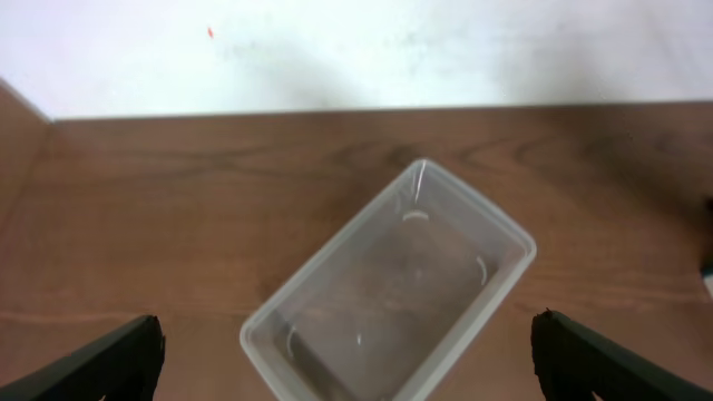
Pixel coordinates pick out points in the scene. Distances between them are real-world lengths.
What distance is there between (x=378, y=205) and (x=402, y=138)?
0.186m

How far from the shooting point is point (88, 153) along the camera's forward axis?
615 mm

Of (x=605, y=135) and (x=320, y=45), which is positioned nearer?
(x=320, y=45)

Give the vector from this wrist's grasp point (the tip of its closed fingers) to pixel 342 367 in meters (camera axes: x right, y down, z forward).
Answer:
(-0.020, 0.176, 0.362)

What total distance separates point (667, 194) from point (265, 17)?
2.103ft

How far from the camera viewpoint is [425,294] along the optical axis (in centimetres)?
49.3

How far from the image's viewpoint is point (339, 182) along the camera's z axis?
1.881 ft

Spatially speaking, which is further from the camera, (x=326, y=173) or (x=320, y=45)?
(x=326, y=173)

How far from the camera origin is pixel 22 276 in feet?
1.713

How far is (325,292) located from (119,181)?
0.391 metres

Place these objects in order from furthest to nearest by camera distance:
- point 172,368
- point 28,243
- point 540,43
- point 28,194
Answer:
point 28,194
point 28,243
point 540,43
point 172,368

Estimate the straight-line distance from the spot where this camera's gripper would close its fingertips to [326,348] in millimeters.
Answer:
406

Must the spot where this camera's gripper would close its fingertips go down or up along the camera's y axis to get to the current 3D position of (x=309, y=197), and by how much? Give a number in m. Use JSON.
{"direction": "up", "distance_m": 0.039}

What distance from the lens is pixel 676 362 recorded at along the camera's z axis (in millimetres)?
447

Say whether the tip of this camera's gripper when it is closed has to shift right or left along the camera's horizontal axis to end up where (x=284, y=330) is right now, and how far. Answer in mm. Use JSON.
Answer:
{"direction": "left", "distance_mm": 98}

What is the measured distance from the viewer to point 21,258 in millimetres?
534

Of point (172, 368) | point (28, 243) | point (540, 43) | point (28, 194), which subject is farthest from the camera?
point (28, 194)

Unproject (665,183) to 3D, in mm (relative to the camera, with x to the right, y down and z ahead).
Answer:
(476, -28, 555)

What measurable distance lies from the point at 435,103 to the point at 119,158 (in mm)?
544

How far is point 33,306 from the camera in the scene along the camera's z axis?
0.503 metres

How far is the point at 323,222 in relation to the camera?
1.786ft

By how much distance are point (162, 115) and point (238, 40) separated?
0.244 metres

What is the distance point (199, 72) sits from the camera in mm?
554

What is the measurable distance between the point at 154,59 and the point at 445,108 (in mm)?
467

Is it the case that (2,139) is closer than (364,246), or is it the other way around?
(364,246)

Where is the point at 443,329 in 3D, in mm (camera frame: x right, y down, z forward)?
(111, 167, 473)

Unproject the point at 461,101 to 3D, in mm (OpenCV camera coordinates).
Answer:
(174, -169, 615)
